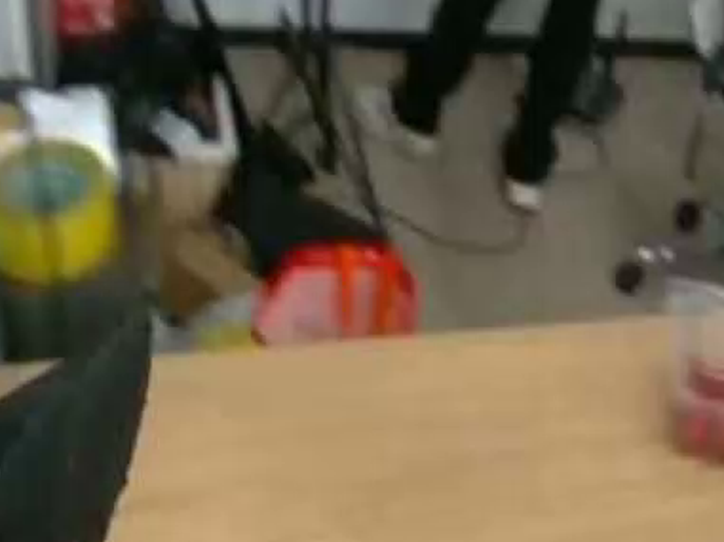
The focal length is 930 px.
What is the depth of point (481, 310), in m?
2.196
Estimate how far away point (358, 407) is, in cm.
65.9
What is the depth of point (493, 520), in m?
0.607
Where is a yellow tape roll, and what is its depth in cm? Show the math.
Position in the image: (50, 189)
Edge pixels: (39, 143), (57, 283)
Size in the image = √((57 - 39)² + (283 - 143)²) = 141 px
Real size ≈ 13.4 cm
Depth = focal length · real size / size in the image = 930 · 13.4 / 141 = 88.4 cm
